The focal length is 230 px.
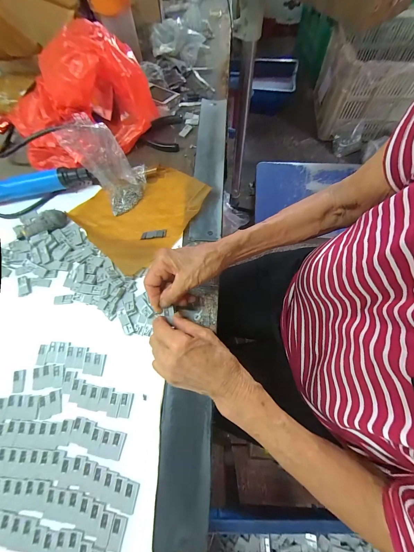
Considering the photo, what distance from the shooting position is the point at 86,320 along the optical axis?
0.33 m

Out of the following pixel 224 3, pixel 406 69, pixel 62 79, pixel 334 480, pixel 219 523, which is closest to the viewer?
pixel 334 480

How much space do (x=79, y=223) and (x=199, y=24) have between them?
2.175ft

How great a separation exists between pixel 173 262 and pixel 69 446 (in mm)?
250

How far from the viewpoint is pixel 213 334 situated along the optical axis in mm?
263

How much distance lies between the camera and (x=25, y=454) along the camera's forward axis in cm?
27.5

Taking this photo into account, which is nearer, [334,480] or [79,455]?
[334,480]

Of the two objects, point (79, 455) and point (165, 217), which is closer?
point (79, 455)

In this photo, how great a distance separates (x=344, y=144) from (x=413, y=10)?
63.9 centimetres

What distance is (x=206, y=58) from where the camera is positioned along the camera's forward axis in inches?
22.88

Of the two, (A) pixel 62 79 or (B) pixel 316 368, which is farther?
(A) pixel 62 79

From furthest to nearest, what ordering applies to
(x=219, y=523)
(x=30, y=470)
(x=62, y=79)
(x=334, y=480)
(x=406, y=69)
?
(x=406, y=69) → (x=62, y=79) → (x=219, y=523) → (x=30, y=470) → (x=334, y=480)

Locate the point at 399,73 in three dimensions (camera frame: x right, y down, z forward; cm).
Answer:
(83.7, -87.9, 101.4)

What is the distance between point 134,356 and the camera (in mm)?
312

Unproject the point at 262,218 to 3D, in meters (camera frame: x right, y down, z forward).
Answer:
(0.276, -0.285, 1.160)

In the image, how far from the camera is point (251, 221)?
1.14 m

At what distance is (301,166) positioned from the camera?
112.3cm

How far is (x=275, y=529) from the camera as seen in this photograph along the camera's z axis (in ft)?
1.04

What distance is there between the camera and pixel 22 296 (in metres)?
0.36

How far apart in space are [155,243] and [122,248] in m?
0.05

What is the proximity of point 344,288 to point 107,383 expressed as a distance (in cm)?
30.9

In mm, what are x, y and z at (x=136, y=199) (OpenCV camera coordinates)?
(-123, -134, 410)

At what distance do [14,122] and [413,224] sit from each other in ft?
2.17
